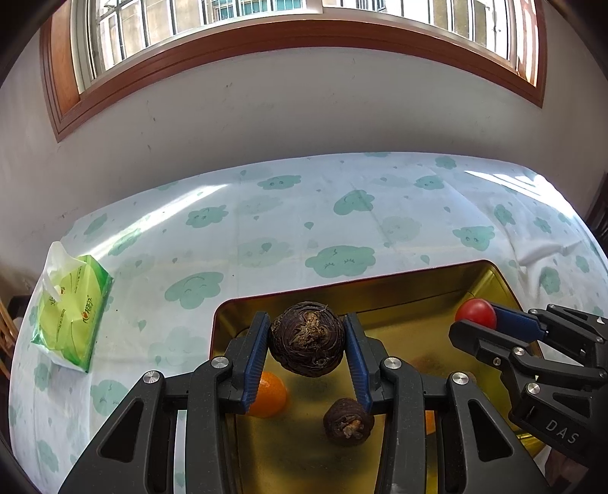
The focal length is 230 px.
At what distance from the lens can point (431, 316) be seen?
0.186m

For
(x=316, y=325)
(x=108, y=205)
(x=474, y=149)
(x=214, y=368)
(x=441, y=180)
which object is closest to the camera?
(x=214, y=368)

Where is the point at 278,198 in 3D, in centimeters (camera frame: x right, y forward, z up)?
(-3.8, 32.1, 8.3)

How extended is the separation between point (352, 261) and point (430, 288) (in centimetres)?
8.5

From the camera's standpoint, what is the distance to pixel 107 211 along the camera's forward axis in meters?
0.358

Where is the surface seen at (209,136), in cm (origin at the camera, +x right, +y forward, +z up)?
(-22.0, 44.8, 27.6)

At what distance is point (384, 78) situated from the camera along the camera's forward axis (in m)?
0.382

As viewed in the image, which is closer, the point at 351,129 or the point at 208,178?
the point at 208,178

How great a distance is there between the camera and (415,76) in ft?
1.219

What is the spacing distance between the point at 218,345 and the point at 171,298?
0.381ft

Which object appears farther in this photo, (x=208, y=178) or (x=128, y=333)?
(x=208, y=178)

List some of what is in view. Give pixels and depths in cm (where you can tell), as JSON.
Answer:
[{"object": "gold tray", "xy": [380, 288], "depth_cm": 16.9}, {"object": "mandarin", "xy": [268, 394], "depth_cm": 13.1}, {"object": "green tissue pack", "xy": [72, 315]}, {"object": "bench", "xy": [265, 213], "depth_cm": 30.0}, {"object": "smaller water chestnut", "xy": [347, 422]}, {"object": "large dark brown water chestnut", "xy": [306, 338]}]

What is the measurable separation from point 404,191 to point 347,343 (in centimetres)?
29.3

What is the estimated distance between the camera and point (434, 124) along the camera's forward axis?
1.501ft

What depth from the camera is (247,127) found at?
449 mm

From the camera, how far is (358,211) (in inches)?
11.51

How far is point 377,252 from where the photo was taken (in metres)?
0.244

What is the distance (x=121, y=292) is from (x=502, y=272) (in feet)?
1.512
